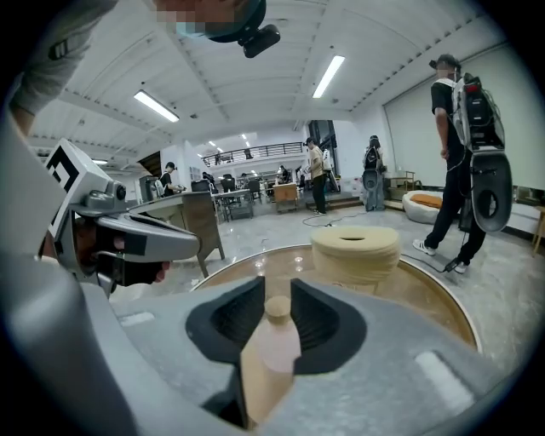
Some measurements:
1. Tell me the distance between the camera and the point at 387,200. Answer in m.
2.41 metres
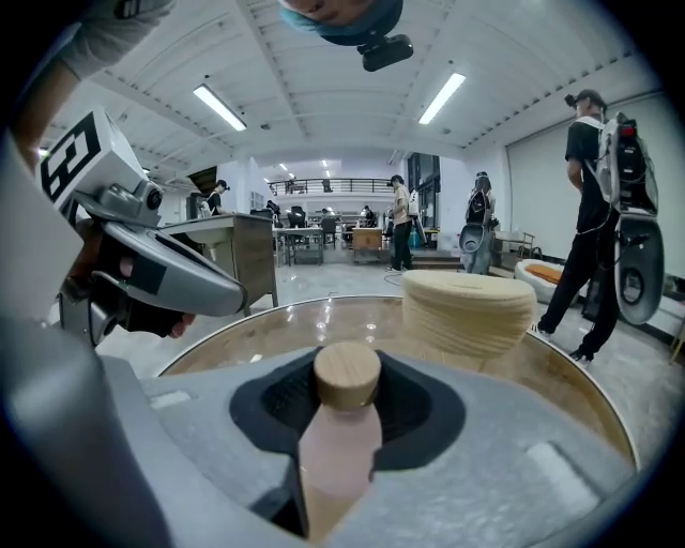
2. Tell me the distance between the camera and the point at 453,134. Answer in m.
2.49 metres
